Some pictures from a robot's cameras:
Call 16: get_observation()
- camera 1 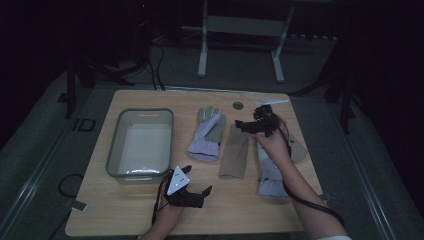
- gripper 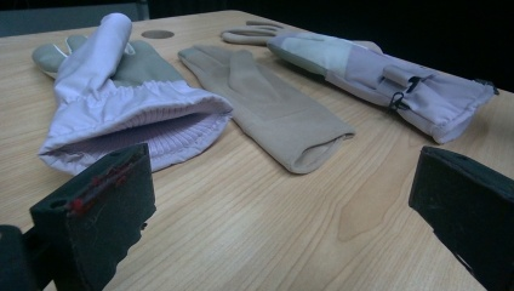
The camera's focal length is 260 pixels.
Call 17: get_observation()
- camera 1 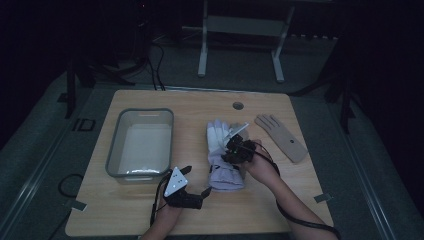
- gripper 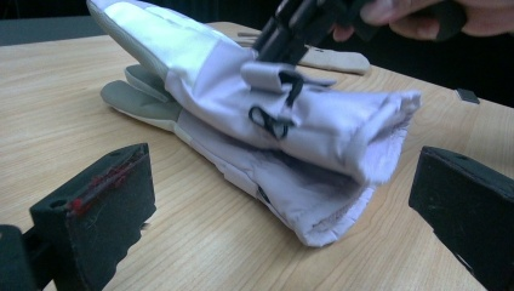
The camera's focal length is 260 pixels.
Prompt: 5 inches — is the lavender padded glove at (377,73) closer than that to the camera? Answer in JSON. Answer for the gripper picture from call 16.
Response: {"answer": false}

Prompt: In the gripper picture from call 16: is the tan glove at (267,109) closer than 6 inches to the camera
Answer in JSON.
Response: {"answer": false}

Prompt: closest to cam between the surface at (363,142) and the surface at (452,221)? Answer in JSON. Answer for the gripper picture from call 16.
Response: {"answer": "surface at (452,221)"}

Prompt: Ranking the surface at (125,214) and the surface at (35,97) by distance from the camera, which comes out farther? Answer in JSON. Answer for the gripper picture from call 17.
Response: {"answer": "surface at (35,97)"}

